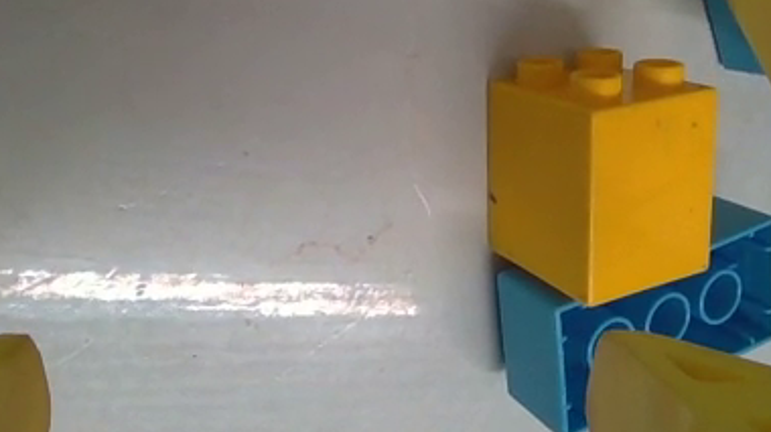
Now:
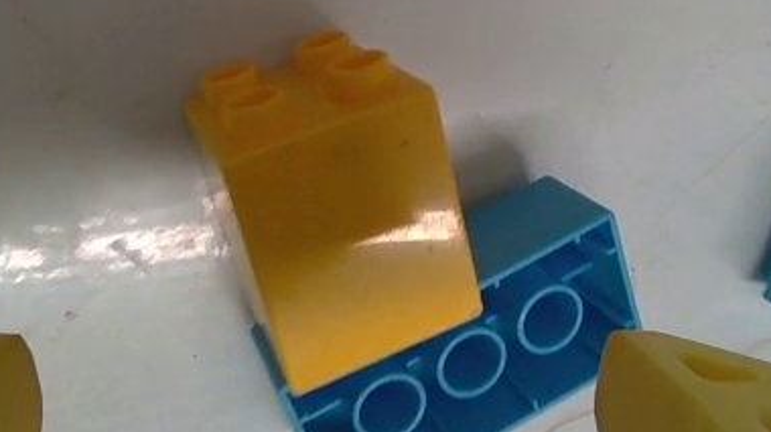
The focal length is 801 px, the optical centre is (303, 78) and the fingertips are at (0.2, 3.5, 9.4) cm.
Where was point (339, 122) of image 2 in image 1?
[661, 100]
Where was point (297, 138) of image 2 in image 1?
[637, 105]
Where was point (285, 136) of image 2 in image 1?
[628, 102]
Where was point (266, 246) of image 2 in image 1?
[601, 181]
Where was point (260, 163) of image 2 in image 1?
[613, 118]
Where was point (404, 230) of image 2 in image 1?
[680, 190]
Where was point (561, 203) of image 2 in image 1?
[732, 211]
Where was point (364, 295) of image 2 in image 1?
[644, 235]
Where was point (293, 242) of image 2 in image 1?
[616, 181]
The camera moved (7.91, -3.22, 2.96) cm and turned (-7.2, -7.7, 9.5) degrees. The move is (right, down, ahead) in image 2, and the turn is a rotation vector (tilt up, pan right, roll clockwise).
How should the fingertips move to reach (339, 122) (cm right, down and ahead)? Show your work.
In image 1: (661, 100)
Lens distortion: small
With the camera's turn undone = (661, 100) rotated by (7.2, 7.7, -9.5) degrees = (793, -77)
Shift in x = 793 − 339 = 454 px
Pixels from centre = 793 − 303 = 490 px
Depth = (focal length × move right − pixels from centre × move ahead) ÷ shift = (801 × 7.91 − 490 × 2.96) ÷ 454 = (6335.91 − 1450.4) ÷ 454 = 4885.51 ÷ 454 = 10.8 cm
Right of the camera = (x − centre x) × depth ÷ focal length = (339 − 303) × 10.8 ÷ 801 = 0.5 cm
Down from the camera = (y − centre y) × depth ÷ focal length = (122 − 78) × 10.8 ÷ 801 = 0.6 cm
From the fingertips = (right, down, depth) − fingertips = (0.5, 0.6, 10.8) − (0.2, 3.5, 9.4) = (0.3, -2.9, 1.4) cm
Between the fingers? no
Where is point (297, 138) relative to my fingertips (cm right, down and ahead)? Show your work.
In image 1: (637, 105)
Lens distortion: small
With the camera's turn undone = (637, 105) rotated by (7.2, 7.7, -9.5) degrees = (766, -67)
Shift in x = 766 − 297 = 469 px
Pixels from centre = 766 − 303 = 463 px
Depth = (focal length × move right − pixels from centre × move ahead) ÷ shift = (801 × 7.91 − 463 × 2.96) ÷ 469 = (6335.91 − 1370.48) ÷ 469 = 4965.43 ÷ 469 = 10.6 cm
Right of the camera = (x − centre x) × depth ÷ focal length = (297 − 303) × 10.6 ÷ 801 = -0.1 cm
Down from the camera = (y − centre y) × depth ÷ focal length = (138 − 78) × 10.6 ÷ 801 = 0.8 cm
From the fingertips = (right, down, depth) − fingertips = (-0.1, 0.8, 10.6) − (0.2, 3.5, 9.4) = (-0.3, -2.7, 1.2) cm
Between the fingers? no
